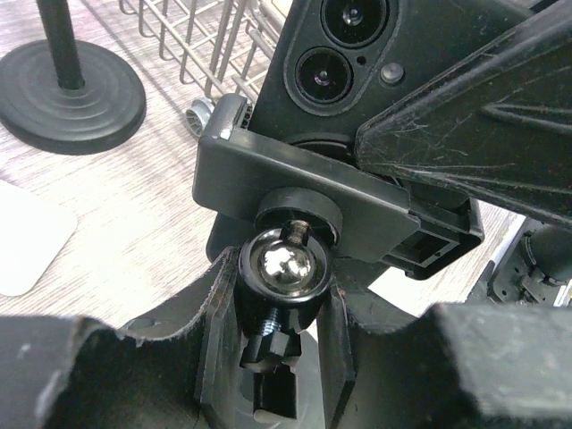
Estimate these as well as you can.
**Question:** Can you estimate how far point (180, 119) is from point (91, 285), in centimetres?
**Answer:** About 16.5 cm

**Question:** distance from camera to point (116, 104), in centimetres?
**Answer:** About 28.9 cm

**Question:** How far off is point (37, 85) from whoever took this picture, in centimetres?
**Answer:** About 26.8 cm

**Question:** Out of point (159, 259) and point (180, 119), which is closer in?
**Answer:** Point (159, 259)

